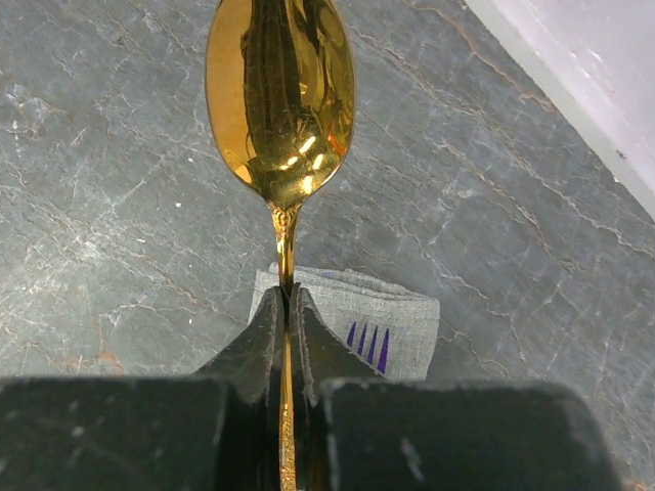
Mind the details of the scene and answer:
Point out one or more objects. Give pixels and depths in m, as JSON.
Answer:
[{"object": "gold spoon", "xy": [279, 97], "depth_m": 0.119}]

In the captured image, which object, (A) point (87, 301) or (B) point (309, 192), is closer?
(B) point (309, 192)

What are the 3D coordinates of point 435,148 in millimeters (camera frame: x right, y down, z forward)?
(63, -57, 267)

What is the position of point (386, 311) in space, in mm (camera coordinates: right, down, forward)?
(31, 36, 243)

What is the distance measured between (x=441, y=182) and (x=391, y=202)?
0.109 ft

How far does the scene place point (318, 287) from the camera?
23.8cm

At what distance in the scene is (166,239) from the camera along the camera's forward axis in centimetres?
23.1

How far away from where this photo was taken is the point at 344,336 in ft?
0.777

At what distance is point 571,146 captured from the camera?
28.4 centimetres

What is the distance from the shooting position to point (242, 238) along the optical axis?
239 mm

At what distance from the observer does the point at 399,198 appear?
259 millimetres

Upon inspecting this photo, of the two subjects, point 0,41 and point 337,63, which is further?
point 0,41

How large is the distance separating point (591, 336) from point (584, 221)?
68 mm

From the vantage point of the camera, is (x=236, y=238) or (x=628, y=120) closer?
(x=236, y=238)

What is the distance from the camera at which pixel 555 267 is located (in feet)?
0.891

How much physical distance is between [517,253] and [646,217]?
91 millimetres

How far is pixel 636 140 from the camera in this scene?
0.289 m

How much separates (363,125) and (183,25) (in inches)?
4.68
